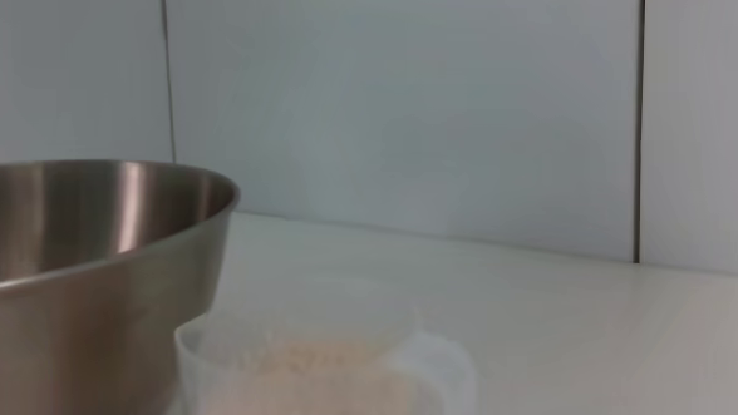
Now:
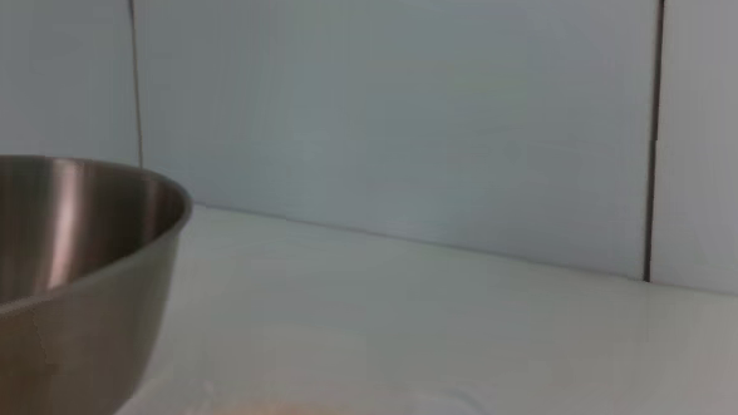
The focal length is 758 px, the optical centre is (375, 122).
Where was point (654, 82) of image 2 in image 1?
[636, 85]
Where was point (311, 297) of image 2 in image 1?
[335, 282]
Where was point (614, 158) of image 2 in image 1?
[603, 154]
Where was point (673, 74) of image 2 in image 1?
[653, 78]
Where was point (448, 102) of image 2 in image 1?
[454, 107]
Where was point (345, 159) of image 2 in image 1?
[362, 162]
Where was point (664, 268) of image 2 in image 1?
[651, 253]
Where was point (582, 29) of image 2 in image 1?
[572, 39]
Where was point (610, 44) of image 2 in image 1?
[597, 52]
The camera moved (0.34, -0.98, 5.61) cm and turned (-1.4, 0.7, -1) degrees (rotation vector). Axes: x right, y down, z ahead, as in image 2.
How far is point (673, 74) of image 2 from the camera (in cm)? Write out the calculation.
Match in image 1: (653, 78)
Lens distortion: small
Without the rotation = (653, 78) rotated by (1.4, -0.7, 1) degrees = (644, 64)
Shift in x = 644 - 673 = -29 px
Pixels from centre = 644 - 375 = 269 px
Depth = (focal length * move right - pixels from centre * move ahead) / shift = (758 * 0.34 - 269 * 5.61) / (-29) = (257.72 - 1509.09) / (-29) = -1251.37 / (-29) = 43.2 cm
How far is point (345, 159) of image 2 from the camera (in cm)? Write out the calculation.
Match in image 1: (362, 162)
Lens distortion: small
Without the rotation = (362, 162) rotated by (1.4, -0.7, 1) degrees = (352, 143)
Shift in y = 143 - 159 = -16 px
Pixels from centre = 143 - 122 = 21 px
Depth = (focal length * move down - pixels from centre * move ahead) / shift = (758 * (-0.98) - 21 * 5.61) / (-16) = (-742.84 - 117.81) / (-16) = -860.65 / (-16) = 53.8 cm
